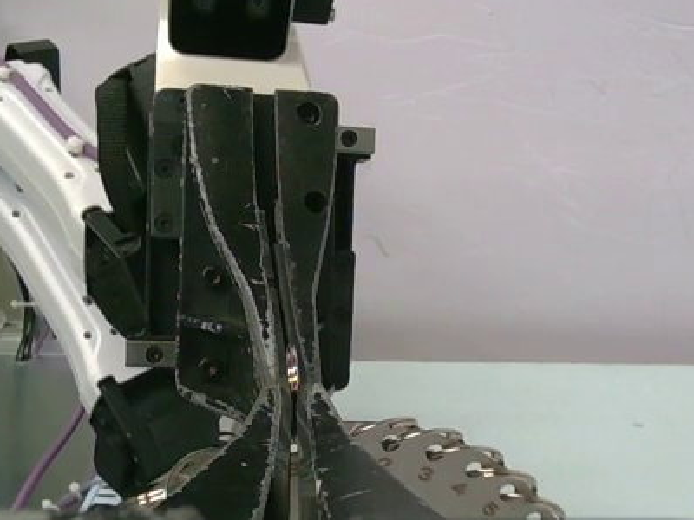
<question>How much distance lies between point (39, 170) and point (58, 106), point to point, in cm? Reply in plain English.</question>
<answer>I'd say 6.4 centimetres.</answer>
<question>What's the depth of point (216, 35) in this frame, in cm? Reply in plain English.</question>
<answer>24.7 centimetres.</answer>
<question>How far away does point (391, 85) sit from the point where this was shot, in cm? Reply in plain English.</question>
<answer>It's roughly 67.9 centimetres from the lens.</answer>
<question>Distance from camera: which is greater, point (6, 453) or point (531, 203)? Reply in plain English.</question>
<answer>Point (531, 203).</answer>
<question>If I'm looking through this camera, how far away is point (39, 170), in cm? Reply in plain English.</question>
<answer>Its depth is about 41.3 centimetres.</answer>
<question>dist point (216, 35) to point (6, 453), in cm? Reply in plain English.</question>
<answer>I'd say 54.3 centimetres.</answer>
